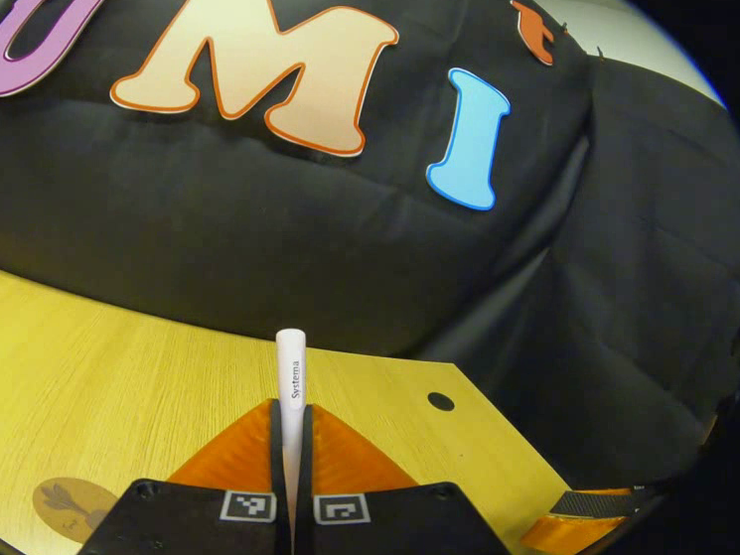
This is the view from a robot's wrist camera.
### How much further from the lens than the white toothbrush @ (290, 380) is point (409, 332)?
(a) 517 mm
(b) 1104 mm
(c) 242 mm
a

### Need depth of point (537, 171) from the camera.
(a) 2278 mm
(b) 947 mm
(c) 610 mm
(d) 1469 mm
c

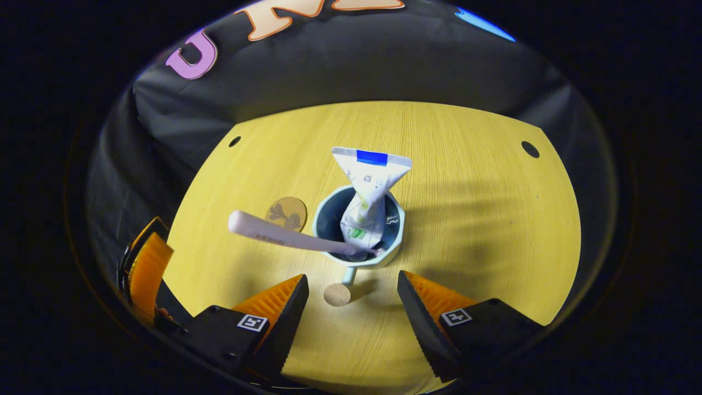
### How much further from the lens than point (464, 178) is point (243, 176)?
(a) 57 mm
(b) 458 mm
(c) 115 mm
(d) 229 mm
c

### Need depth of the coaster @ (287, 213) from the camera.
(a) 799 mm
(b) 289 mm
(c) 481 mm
b

